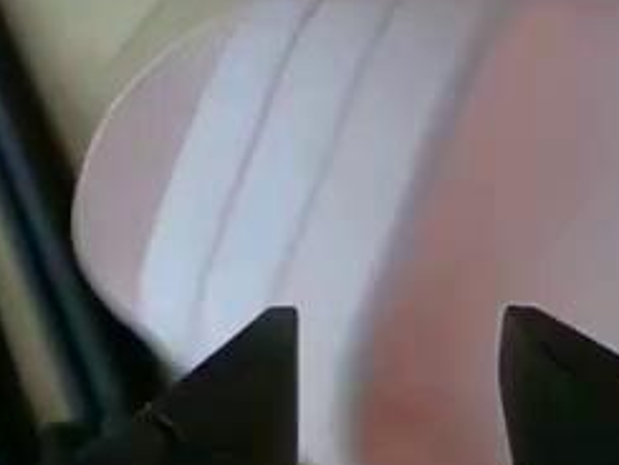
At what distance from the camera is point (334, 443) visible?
13.6cm

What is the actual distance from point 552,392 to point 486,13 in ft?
0.251

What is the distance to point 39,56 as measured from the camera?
271mm

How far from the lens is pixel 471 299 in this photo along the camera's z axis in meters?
0.151

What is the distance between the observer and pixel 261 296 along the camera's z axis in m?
0.152

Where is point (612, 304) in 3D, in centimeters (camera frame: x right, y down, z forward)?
(5.5, 1.3, 15.0)

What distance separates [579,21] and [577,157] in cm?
2.5

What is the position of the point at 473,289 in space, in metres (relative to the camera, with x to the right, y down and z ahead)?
(0.030, 0.010, 0.151)

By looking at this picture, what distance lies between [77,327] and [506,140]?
130mm

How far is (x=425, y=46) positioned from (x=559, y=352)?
7.1 cm

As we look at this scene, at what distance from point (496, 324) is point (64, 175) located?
0.150 metres

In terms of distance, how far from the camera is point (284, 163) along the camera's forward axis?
155mm

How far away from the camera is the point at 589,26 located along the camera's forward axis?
0.150 metres

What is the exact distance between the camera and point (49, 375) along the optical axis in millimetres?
235

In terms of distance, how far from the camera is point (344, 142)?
147 mm

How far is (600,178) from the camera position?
15.3 centimetres

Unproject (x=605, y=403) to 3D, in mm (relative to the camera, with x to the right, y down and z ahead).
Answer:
(27, 15, 75)

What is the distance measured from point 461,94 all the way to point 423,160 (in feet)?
0.042
